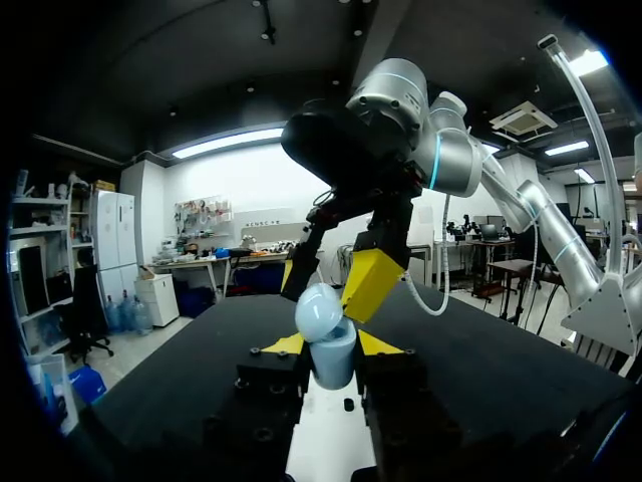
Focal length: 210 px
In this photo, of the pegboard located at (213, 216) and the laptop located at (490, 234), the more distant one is the pegboard.
